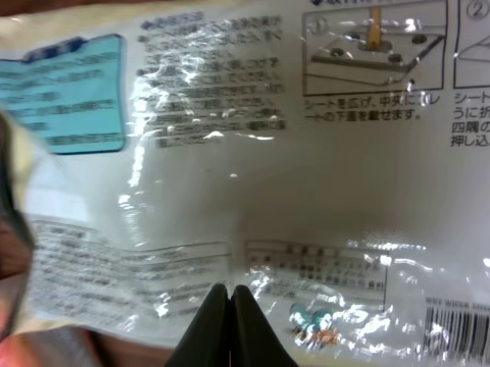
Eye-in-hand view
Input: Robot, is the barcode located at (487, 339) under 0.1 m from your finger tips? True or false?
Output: True
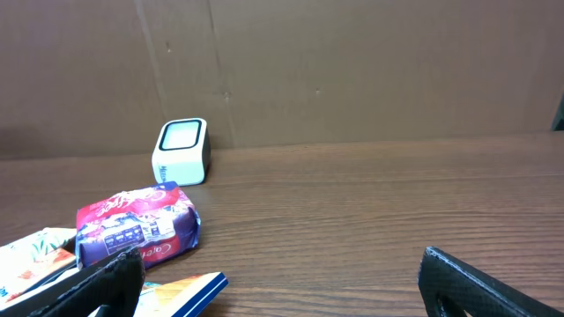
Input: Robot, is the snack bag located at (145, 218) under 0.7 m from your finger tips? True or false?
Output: True
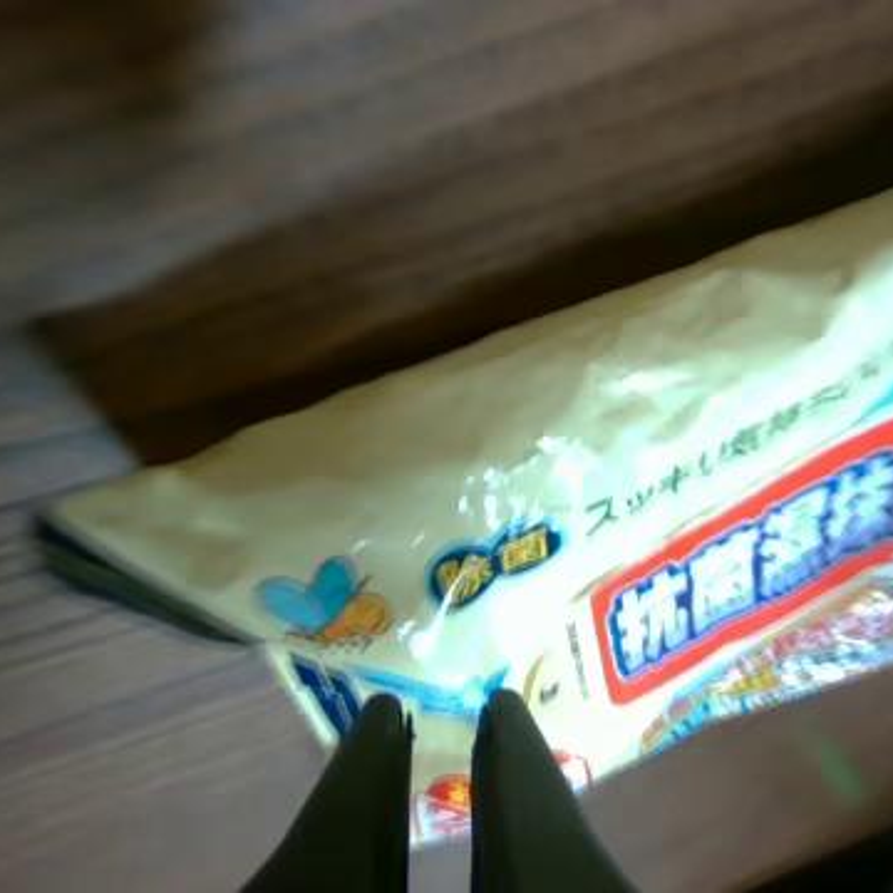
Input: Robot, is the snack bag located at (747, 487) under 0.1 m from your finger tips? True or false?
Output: True
